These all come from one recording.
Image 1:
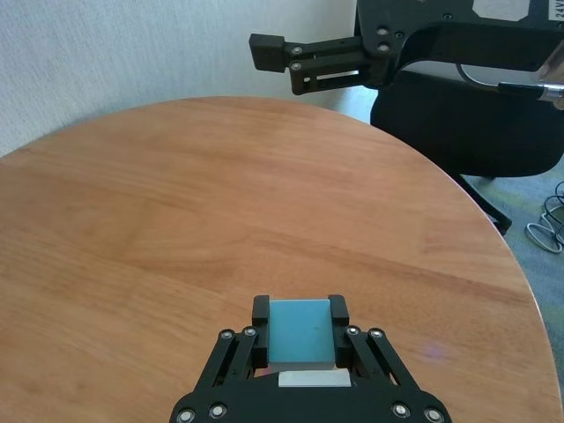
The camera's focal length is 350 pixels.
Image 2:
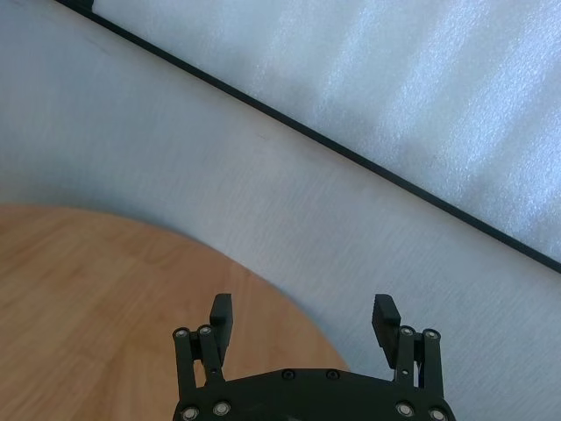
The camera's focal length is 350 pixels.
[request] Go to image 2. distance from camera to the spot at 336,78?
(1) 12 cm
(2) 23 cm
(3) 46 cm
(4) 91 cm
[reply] 3
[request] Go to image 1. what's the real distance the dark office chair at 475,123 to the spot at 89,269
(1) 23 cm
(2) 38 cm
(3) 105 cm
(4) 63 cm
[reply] 3
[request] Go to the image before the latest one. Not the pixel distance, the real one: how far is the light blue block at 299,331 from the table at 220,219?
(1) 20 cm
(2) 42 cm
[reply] 1
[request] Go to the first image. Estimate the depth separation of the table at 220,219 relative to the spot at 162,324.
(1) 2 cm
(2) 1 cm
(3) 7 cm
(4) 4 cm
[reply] 3
